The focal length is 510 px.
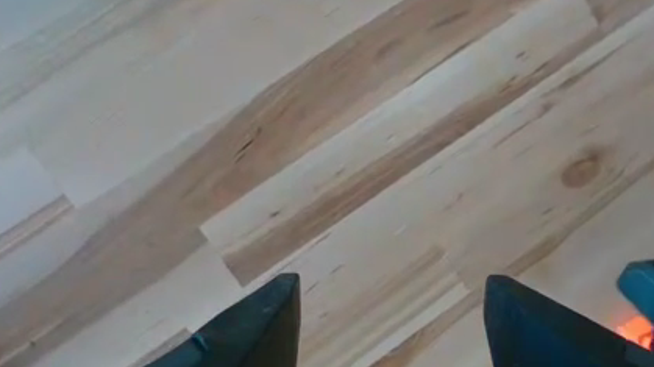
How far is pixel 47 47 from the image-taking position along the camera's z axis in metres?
0.277

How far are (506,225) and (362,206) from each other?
9.7 cm

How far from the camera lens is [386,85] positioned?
0.305 metres

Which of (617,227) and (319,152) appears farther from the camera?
(617,227)

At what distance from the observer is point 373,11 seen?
0.989ft

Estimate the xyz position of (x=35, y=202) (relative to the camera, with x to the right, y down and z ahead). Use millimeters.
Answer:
(-157, 10, 280)

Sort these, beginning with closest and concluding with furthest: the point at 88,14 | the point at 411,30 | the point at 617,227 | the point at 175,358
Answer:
the point at 175,358 → the point at 88,14 → the point at 411,30 → the point at 617,227

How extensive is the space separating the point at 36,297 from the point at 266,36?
19.3 cm

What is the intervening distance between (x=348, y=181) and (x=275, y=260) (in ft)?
0.210

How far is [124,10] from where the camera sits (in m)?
0.282

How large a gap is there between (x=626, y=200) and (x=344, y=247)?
19.9 cm

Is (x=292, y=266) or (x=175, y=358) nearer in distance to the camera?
(x=175, y=358)

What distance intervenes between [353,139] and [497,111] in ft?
0.309

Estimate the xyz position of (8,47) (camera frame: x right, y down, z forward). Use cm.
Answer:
(-16.5, -7.0, 27.4)

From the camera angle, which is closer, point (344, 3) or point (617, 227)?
point (344, 3)

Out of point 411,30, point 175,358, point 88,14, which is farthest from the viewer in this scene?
point 411,30

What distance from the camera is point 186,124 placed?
11.40 inches

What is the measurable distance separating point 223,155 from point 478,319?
19.2 centimetres

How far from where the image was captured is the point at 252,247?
0.980 feet

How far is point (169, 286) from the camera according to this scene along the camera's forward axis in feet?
0.961

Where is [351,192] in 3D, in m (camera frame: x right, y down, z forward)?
(0.016, 0.006, 0.306)

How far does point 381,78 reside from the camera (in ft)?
0.999

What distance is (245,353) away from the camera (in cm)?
6.8
